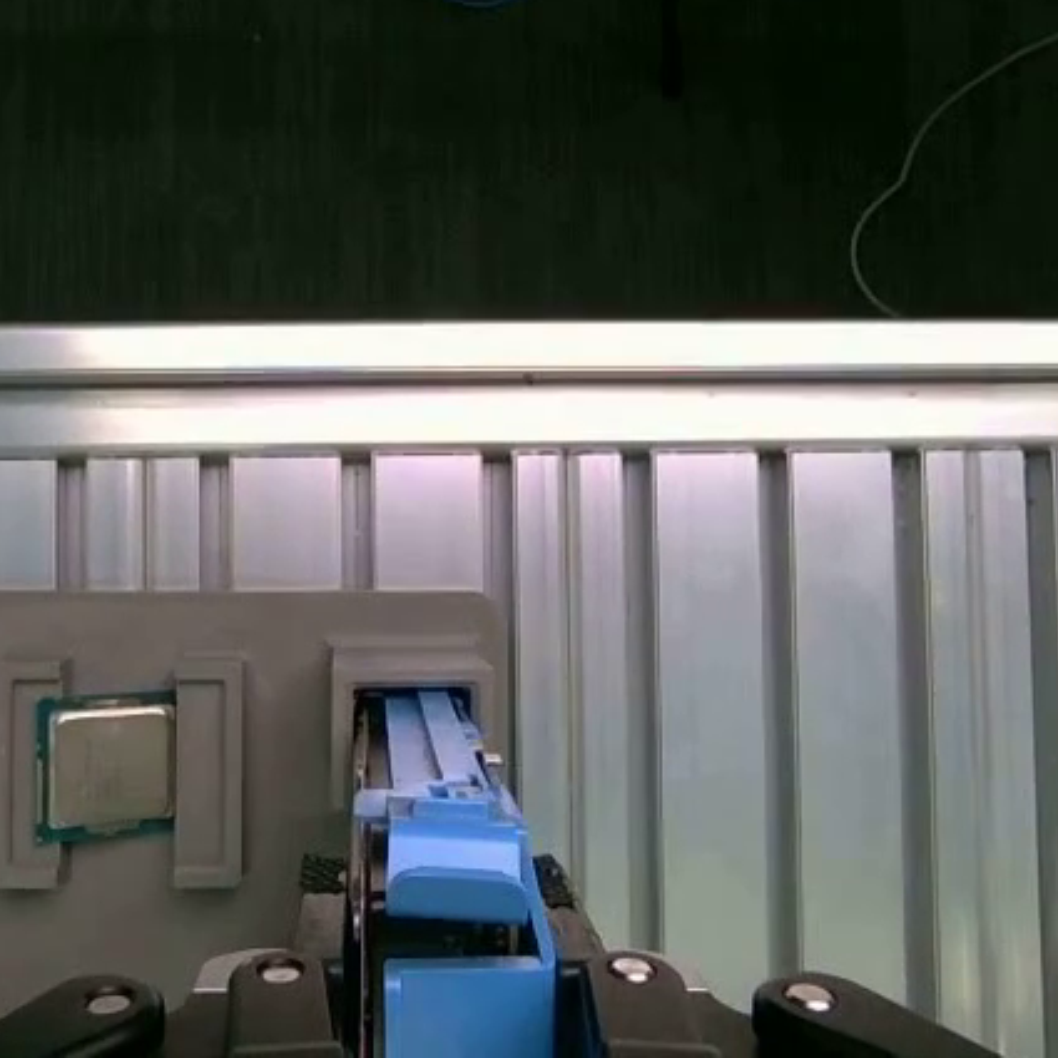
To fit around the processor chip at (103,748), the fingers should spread 33 millimetres.
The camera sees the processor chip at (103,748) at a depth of 254 millimetres.
